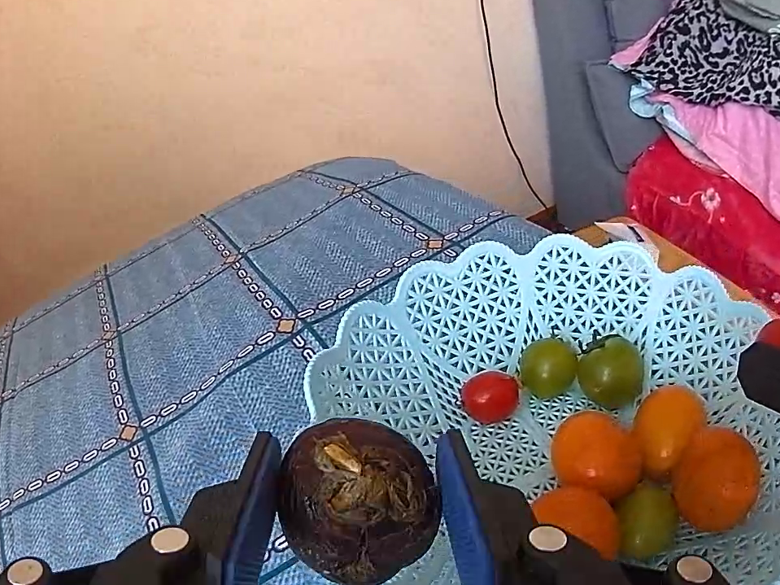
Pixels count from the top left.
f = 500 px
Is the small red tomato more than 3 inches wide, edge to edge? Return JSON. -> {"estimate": false}
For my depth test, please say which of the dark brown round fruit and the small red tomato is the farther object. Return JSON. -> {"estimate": "small red tomato"}
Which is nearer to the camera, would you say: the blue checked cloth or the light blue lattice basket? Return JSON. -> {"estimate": "light blue lattice basket"}
